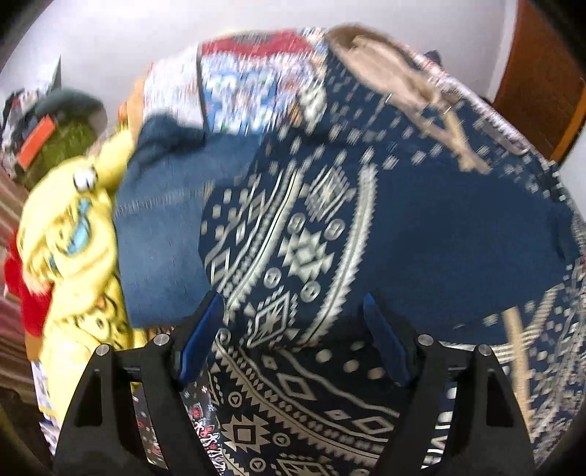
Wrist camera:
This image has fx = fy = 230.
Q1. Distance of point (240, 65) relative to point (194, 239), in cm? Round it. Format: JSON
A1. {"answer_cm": 32}

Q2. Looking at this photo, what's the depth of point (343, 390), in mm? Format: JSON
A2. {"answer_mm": 111}

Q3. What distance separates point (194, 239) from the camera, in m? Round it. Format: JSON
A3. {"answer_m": 0.20}

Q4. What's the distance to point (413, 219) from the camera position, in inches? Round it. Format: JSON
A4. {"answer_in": 6}

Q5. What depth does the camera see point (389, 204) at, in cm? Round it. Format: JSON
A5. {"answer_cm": 16}

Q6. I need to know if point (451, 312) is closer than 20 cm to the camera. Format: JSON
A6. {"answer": true}

